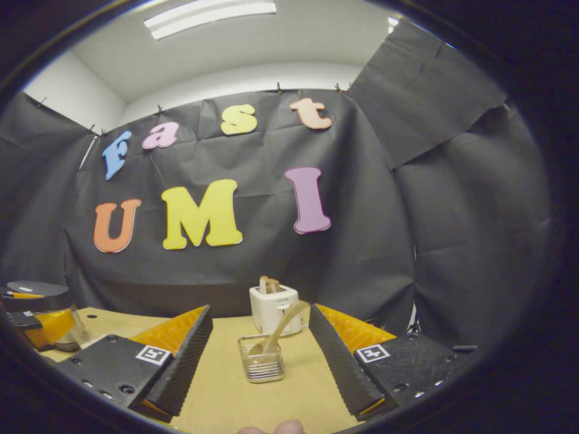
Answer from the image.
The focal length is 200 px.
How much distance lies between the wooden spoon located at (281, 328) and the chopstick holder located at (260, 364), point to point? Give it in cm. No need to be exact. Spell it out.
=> nine centimetres
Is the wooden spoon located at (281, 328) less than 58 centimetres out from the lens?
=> yes
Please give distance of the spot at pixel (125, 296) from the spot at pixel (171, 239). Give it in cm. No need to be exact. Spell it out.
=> forty-one centimetres
